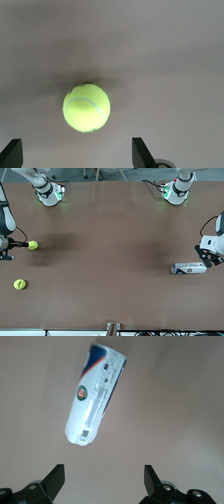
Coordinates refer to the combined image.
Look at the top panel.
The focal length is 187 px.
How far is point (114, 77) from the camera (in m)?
0.290
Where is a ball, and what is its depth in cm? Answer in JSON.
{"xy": [86, 108], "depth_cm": 25.2}
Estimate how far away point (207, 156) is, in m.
0.377
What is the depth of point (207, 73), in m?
0.289
